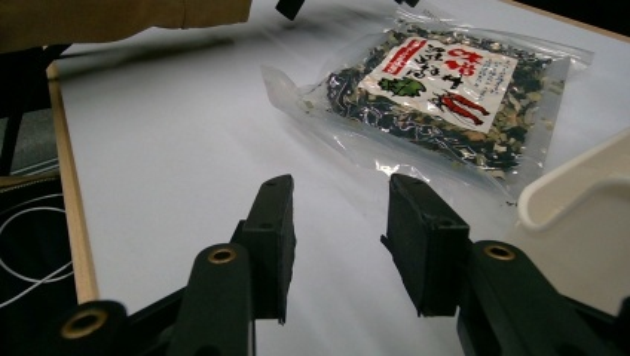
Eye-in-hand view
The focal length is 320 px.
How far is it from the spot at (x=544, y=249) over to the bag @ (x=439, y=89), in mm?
About 169 millimetres.
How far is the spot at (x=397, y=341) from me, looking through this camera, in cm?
I'd say 14.1 centimetres.
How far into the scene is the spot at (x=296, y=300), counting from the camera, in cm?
It's roughly 15.5 centimetres from the lens.
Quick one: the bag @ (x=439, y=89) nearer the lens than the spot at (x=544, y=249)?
No
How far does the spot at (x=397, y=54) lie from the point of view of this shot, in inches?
Estimated at 11.2 inches.
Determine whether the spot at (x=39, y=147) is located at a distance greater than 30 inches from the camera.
Yes
